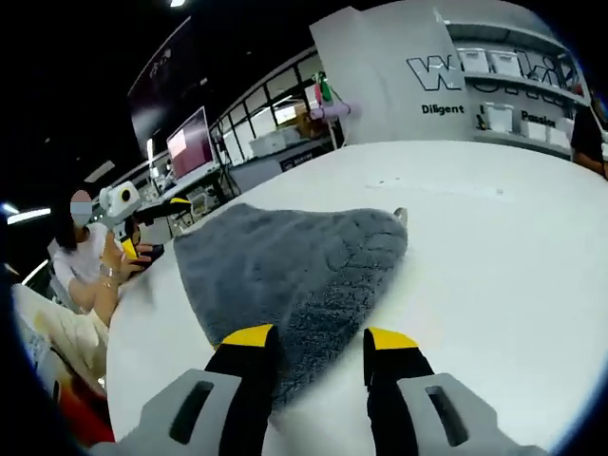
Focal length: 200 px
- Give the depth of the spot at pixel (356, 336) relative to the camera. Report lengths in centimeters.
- Approx. 12.6 cm.
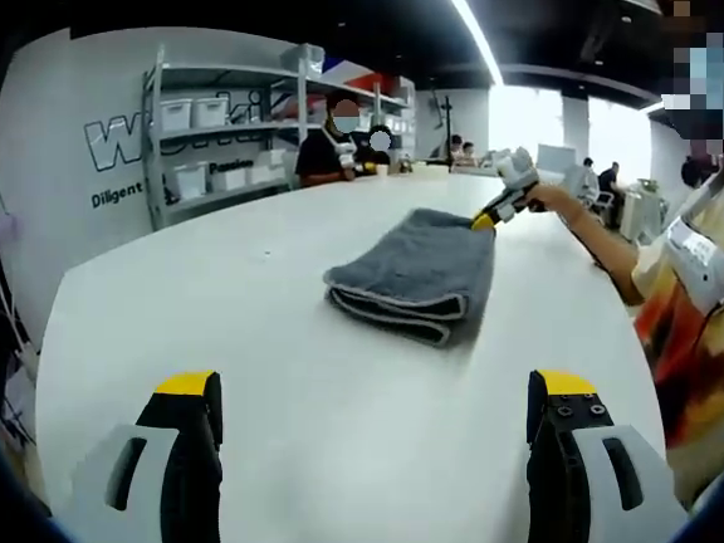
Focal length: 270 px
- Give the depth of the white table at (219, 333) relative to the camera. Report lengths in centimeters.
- Approx. 26.1 cm.
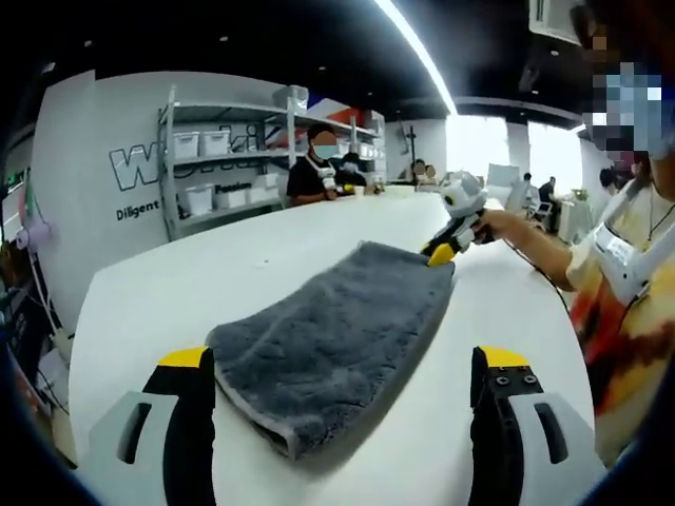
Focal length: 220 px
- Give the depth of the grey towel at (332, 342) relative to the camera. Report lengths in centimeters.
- Approx. 20.0 cm.
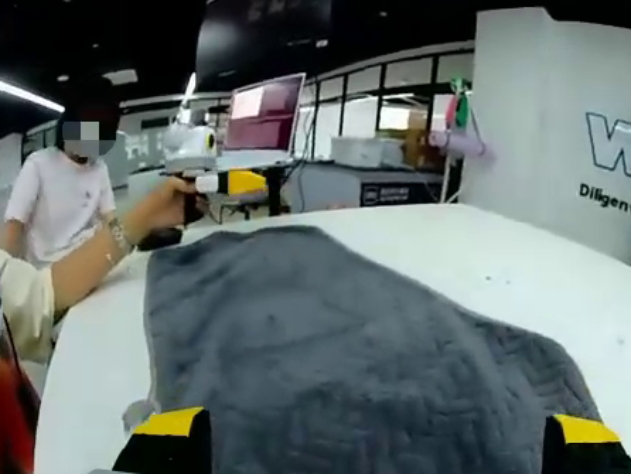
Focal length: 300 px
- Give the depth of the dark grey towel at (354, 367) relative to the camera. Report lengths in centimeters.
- Approx. 22.5 cm.
